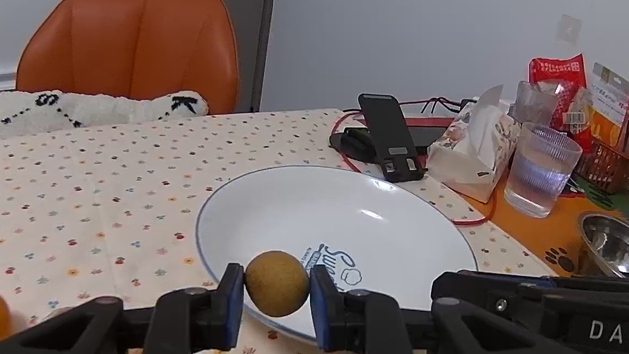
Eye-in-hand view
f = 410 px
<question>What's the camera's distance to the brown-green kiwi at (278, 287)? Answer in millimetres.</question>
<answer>144mm.</answer>
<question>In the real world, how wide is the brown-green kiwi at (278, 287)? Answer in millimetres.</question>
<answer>22mm.</answer>
